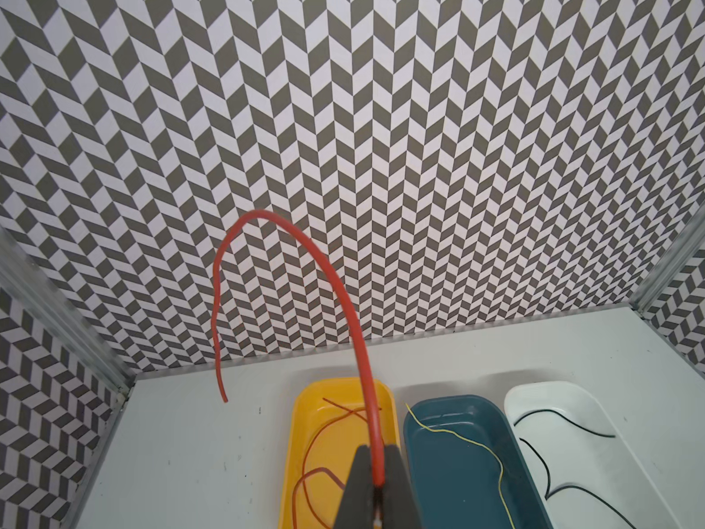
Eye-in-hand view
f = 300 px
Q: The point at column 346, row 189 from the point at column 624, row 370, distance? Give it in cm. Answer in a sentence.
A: The real-world distance between the point at column 346, row 189 and the point at column 624, row 370 is approximately 66.3 centimeters.
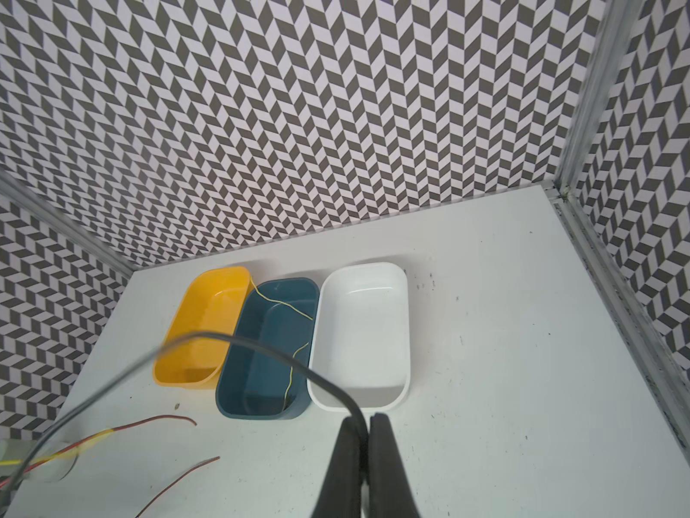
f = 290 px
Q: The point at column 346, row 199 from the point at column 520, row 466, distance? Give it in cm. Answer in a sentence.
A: The real-world distance between the point at column 346, row 199 and the point at column 520, row 466 is approximately 52.6 centimeters.
